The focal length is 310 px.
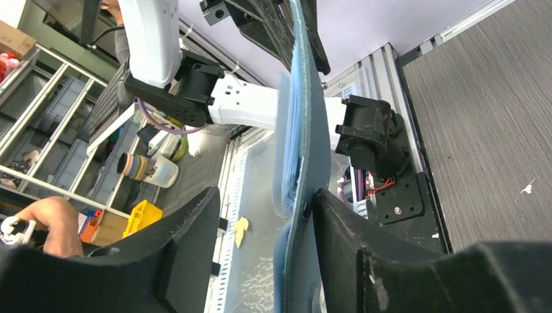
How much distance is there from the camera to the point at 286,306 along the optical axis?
0.114 meters

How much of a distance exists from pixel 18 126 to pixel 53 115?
367 mm

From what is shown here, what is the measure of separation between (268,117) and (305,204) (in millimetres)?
332

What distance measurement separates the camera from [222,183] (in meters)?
0.934

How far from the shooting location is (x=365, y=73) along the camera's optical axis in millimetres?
695

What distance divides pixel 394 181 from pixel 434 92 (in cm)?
17.6

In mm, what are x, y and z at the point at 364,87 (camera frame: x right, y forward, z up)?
(191, 674, 149)

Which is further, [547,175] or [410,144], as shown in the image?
[410,144]

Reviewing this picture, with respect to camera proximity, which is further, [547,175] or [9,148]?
[9,148]

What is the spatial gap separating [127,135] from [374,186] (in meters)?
3.976

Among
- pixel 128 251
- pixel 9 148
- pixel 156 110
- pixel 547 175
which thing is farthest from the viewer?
pixel 9 148

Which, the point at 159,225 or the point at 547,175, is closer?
the point at 159,225

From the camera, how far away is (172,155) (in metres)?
3.829

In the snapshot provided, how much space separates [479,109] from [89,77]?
14.070 feet

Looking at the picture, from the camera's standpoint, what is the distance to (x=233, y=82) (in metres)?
0.456

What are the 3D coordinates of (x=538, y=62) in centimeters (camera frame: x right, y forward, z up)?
(36.3, 43.2, 13.0)

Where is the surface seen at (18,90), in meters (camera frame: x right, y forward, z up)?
(-2.845, 3.357, 0.726)

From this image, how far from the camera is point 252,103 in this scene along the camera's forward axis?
44.4 cm

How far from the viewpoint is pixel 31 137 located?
329.9 cm

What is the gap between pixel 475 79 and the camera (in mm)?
491

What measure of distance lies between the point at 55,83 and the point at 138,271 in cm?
440.0

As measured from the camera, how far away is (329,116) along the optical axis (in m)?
0.431

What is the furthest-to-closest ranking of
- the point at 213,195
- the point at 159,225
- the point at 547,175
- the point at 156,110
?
the point at 156,110 → the point at 547,175 → the point at 213,195 → the point at 159,225
